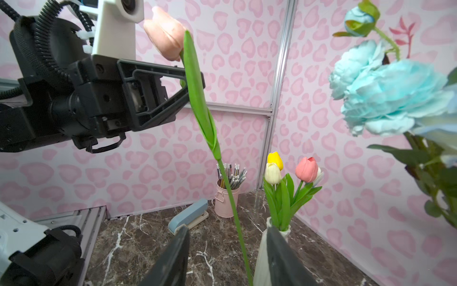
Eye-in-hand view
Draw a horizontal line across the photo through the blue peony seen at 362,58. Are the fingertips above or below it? In the photo, the fingertips are below the blue peony seen at 362,58.
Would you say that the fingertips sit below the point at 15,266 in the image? No.
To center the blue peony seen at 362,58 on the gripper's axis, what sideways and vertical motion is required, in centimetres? Go 15.7 centimetres to the right and 8.7 centimetres up.
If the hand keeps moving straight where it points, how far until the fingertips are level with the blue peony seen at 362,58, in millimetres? 146 millimetres forward.
